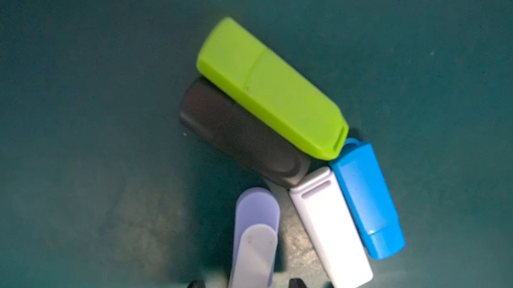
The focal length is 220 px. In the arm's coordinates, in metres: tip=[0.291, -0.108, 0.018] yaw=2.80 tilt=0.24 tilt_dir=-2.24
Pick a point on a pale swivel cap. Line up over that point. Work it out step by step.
Pale swivel cap: at (252, 252)
Going straight down, the gripper lands at: (249, 275)
Offset right in the image ≈ 0.001 m
Offset up in the image ≈ 0.015 m
Image right, in the arm's axes = (cos(yaw), sin(yaw)) = (cos(2.80), sin(2.80)) = (-0.942, 0.335)
Image up, in the arm's axes = (-sin(yaw), cos(yaw)) = (-0.335, -0.942)
Move = offset right · image right + offset up · image up = 0.001 · (-0.942, 0.335) + 0.015 · (-0.335, -0.942) = (-0.006, -0.014) m
Target = tip + move = (0.291, -0.108) + (-0.006, -0.014) = (0.285, -0.122) m
Length of the move = √((-0.006)² + (-0.014)²) = 0.015 m
Lined up before moving (within 0.02 m)? 0.015 < 0.02, so yes
